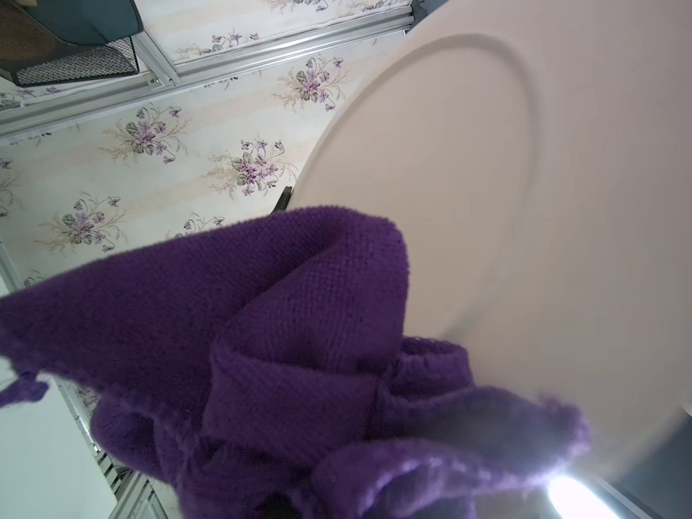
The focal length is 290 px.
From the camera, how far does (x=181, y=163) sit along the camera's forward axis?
64.7cm

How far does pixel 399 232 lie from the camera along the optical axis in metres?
0.063

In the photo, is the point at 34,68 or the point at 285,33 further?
the point at 285,33

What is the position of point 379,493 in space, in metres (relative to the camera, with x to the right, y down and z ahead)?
(0.006, 0.042, 0.056)

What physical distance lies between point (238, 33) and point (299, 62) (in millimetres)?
148

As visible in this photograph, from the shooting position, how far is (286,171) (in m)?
0.701

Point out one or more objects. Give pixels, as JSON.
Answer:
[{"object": "bunched purple knitted cloth", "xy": [289, 336]}]

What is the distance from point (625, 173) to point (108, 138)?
2.690ft

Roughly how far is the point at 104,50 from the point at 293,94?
15.08 inches

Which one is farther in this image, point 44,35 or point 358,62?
point 358,62

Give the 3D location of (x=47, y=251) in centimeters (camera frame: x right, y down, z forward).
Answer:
(-64.0, -1.7, 61.0)

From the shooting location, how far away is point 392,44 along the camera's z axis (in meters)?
0.715

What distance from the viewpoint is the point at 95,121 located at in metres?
0.601

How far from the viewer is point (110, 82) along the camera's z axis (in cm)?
57.0

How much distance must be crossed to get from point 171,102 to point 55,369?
0.737 m

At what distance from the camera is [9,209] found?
585 mm

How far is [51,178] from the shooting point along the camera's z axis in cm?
59.6

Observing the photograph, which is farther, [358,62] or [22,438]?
[358,62]
